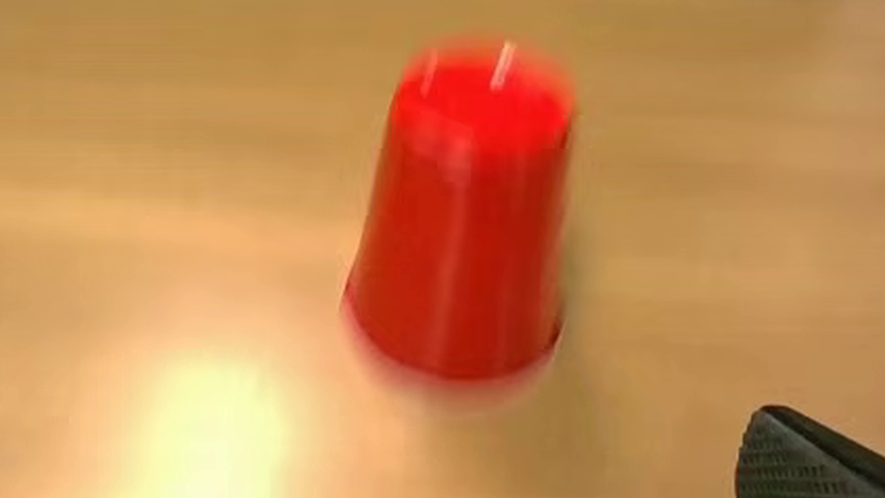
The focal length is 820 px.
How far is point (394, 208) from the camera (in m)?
0.293
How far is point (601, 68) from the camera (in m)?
0.497
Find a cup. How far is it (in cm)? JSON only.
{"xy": [455, 275], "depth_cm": 29.3}
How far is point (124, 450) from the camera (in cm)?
30.5
